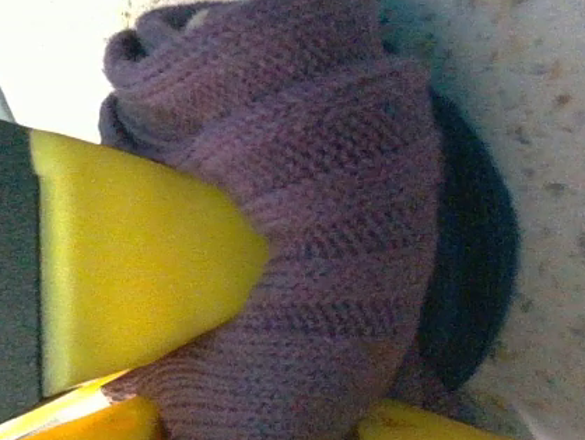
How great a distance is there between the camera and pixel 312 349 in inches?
2.82

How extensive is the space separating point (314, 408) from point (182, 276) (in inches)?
0.99

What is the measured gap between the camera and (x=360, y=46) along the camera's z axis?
0.07 meters

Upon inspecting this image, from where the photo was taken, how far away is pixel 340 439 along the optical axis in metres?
0.08

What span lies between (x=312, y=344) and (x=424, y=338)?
36 mm

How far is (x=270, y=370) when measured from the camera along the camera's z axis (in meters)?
0.07

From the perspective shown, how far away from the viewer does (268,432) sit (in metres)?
0.07

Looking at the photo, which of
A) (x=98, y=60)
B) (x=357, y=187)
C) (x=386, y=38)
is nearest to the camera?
(x=357, y=187)

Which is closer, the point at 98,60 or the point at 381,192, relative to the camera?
the point at 381,192

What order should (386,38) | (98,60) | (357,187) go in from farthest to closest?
(98,60), (386,38), (357,187)

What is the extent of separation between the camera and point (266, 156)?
0.226 ft

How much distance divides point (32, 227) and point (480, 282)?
7.0 centimetres

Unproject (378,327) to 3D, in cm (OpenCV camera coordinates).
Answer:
(1.1, 1.4, 7.3)

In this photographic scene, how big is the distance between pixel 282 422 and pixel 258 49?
47mm

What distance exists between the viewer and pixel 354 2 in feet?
0.23

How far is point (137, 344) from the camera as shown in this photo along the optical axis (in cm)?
7.3

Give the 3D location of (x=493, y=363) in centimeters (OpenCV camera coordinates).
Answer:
(3.4, 2.4, 9.6)

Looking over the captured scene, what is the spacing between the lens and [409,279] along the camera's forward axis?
0.239ft

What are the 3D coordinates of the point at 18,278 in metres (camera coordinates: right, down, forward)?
(-0.036, 0.008, 0.070)

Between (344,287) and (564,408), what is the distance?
4.5 cm

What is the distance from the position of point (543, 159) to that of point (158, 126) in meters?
0.06

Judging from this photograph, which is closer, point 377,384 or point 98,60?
point 377,384

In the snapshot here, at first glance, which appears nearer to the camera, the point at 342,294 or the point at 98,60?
the point at 342,294
